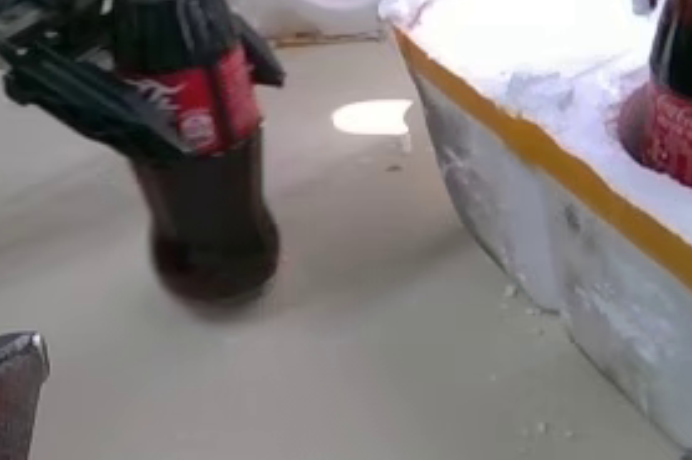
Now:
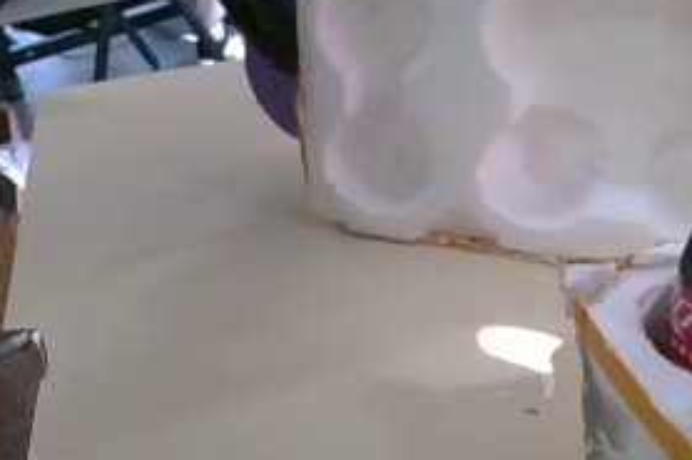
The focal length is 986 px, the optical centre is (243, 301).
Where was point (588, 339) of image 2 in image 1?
[416, 63]
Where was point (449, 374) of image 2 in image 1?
[313, 157]
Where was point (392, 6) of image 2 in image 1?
out of view
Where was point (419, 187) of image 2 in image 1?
out of view
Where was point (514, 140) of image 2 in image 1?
out of view
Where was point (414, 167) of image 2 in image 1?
out of view
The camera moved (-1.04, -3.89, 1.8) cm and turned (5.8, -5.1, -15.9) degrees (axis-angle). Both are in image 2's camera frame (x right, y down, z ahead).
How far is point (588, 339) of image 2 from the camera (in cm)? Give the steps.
Same point in image 1: (416, 63)
Lens distortion: small
With the camera's turn undone = (416, 63) rotated by (-5.8, 5.1, 15.9) degrees = (549, 230)
Shift in y = 230 − 339 = -109 px
Pixels from centre = 230 − 301 = -71 px
Depth = (focal length × move down − pixels from centre × move ahead) ÷ shift = (986 × (-3.89) − (-71) × 1.8) ÷ (-109) = (-3835.54 − (-127.8)) ÷ (-109) = -3707.74 ÷ (-109) = 34.0 cm
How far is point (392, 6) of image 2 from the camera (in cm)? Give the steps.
Same point in image 1: out of view, so can't triangulate
Estimated depth ≈ 48.6 cm
